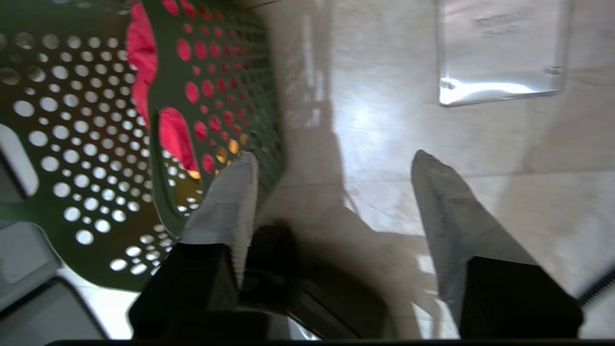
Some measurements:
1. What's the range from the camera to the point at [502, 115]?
494 millimetres
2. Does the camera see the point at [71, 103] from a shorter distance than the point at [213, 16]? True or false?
false
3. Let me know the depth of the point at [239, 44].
453 millimetres
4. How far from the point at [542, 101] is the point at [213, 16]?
497 millimetres
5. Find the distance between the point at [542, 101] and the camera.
470 millimetres
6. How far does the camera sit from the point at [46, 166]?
435 millimetres
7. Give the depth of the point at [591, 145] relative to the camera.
473 millimetres
